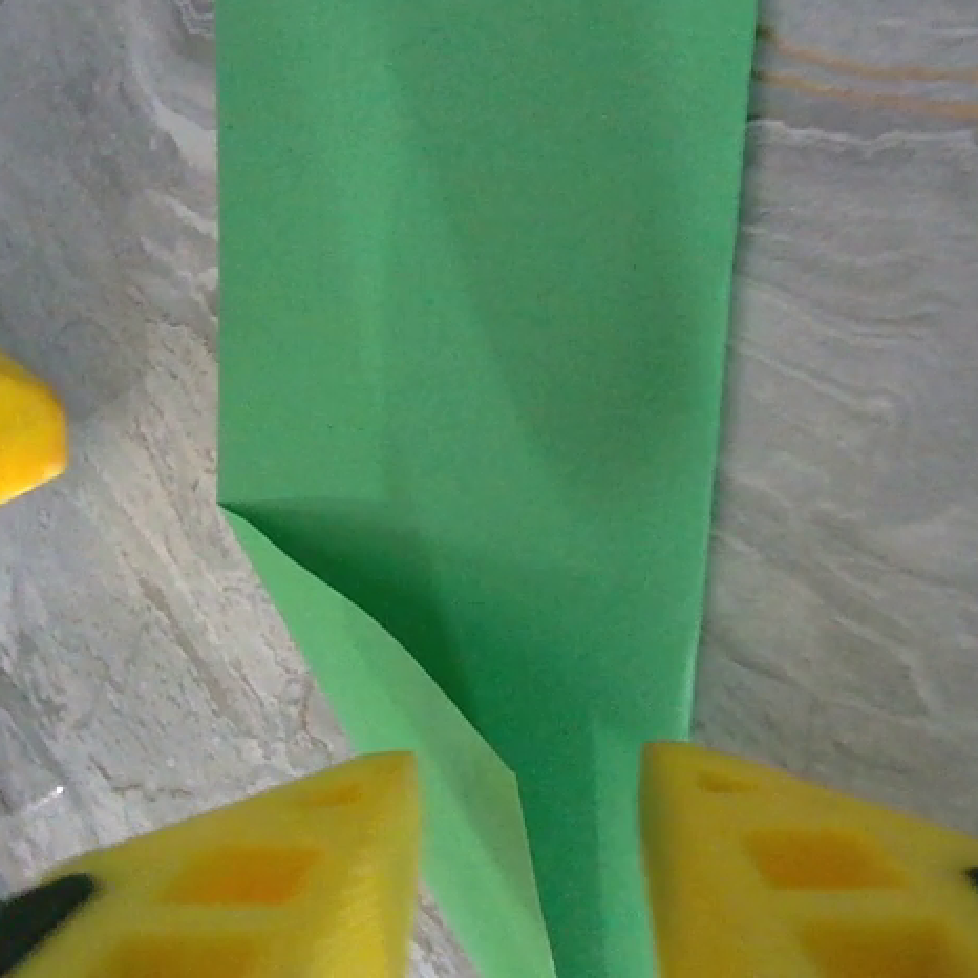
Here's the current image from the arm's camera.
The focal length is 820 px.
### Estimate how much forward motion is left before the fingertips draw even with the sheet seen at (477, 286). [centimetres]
4.8 centimetres or so.

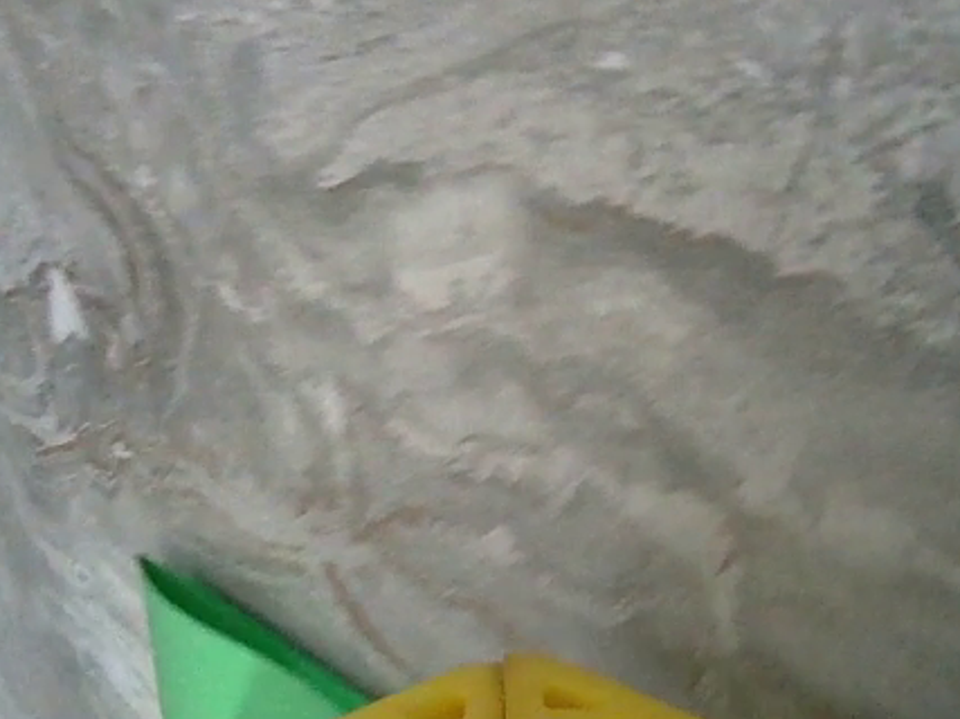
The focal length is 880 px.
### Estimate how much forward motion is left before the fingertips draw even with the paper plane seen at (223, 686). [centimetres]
5.1 centimetres or so.

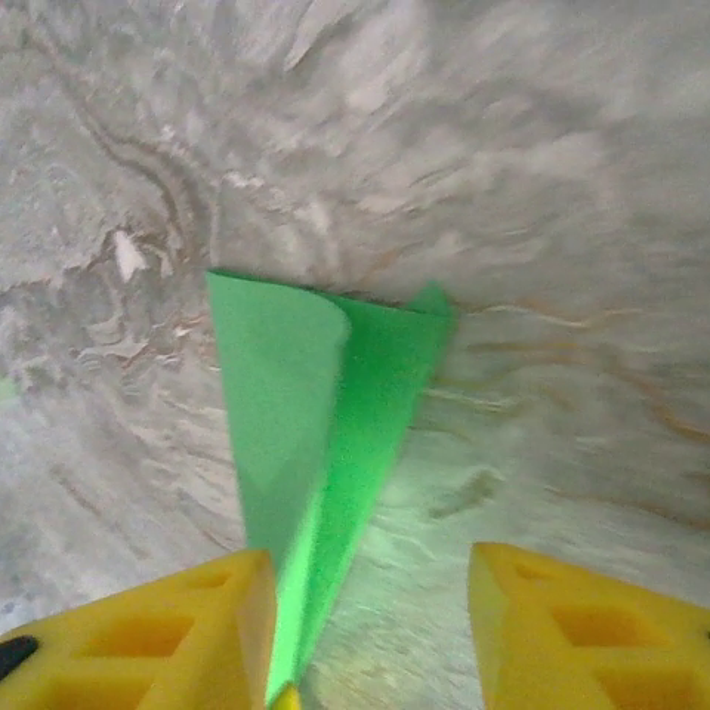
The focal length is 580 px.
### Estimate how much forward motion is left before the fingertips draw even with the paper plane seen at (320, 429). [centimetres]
6.3 centimetres or so.

